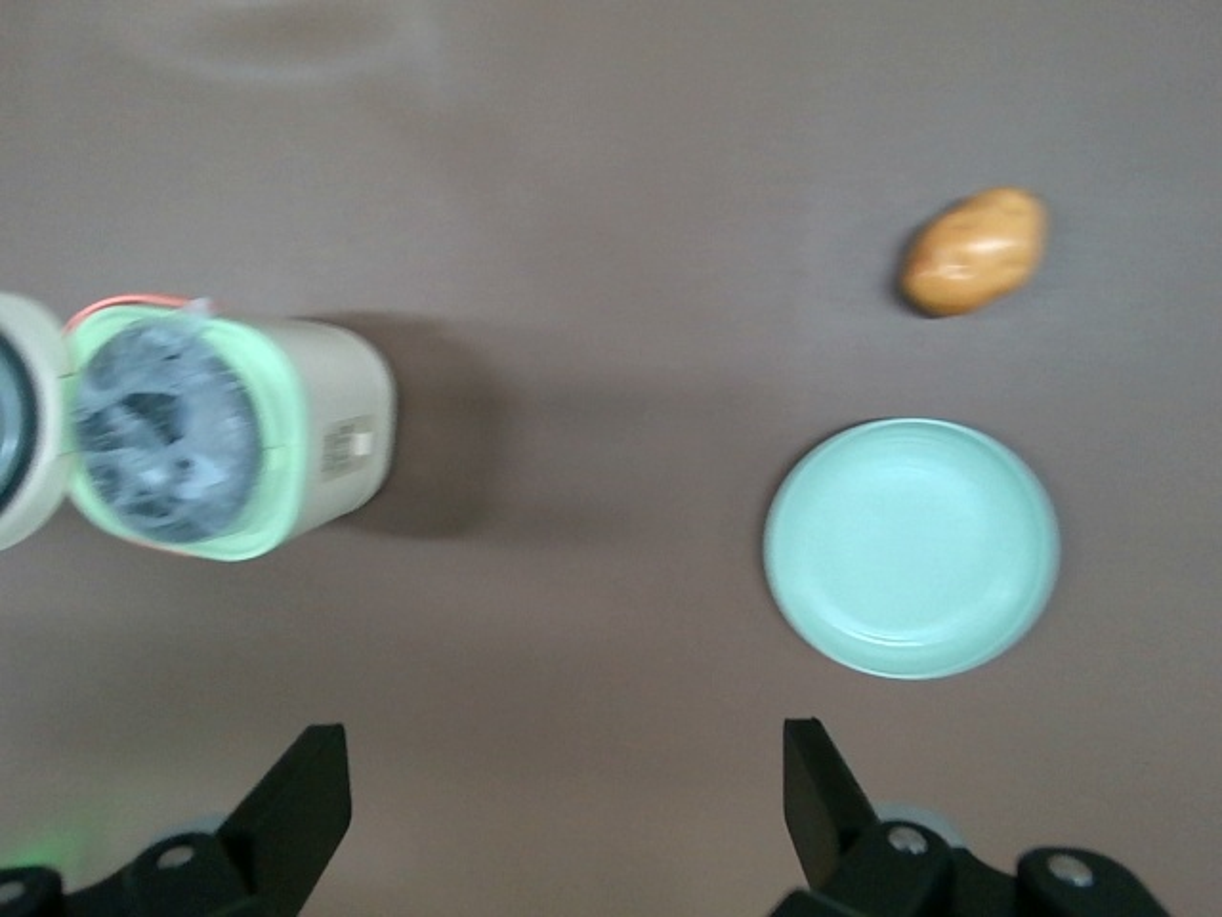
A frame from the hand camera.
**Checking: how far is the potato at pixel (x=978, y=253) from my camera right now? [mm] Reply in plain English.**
The estimated depth of the potato at pixel (x=978, y=253) from the camera is 475 millimeters.

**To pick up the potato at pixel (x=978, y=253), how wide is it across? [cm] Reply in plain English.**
The breadth of the potato at pixel (x=978, y=253) is about 6.5 centimeters.

